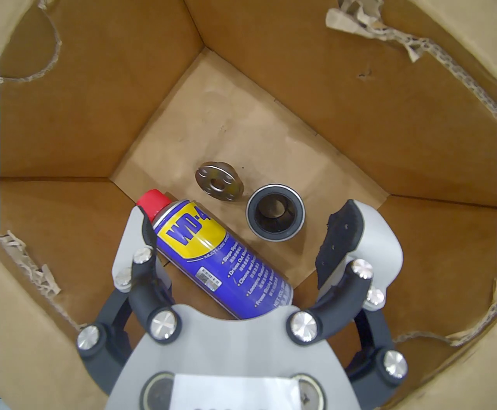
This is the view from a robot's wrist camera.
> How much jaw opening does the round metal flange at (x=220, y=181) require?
approximately 0.057 m
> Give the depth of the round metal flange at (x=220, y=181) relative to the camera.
approximately 0.205 m
